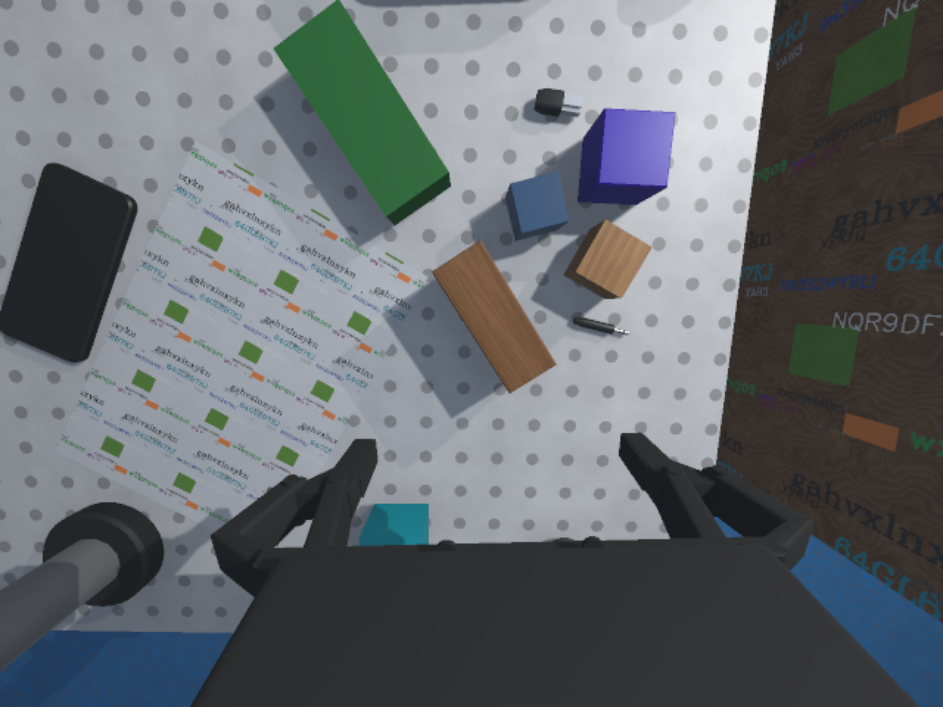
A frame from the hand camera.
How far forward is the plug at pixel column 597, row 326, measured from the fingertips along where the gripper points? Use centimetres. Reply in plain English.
Counting only the direction the gripper points, the plug at pixel column 597, row 326 is ahead of the jaw tips by 16.6 centimetres.
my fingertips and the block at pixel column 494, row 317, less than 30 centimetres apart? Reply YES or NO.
YES
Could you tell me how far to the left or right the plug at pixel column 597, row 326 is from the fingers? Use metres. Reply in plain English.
The TCP must translate sideways to align with the plug at pixel column 597, row 326, by 0.095 metres right.
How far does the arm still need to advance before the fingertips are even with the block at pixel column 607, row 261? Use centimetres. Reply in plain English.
Along the tool axis, the block at pixel column 607, row 261 sits beyond the tool tip by 14.8 centimetres.
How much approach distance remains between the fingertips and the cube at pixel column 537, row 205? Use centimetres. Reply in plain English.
The cube at pixel column 537, row 205 lies ahead of the gripper tips, along the gripper axis, by 15.4 centimetres.
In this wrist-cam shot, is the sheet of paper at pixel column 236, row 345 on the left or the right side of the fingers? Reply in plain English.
With respect to the fingers, the sheet of paper at pixel column 236, row 345 is located on the left.
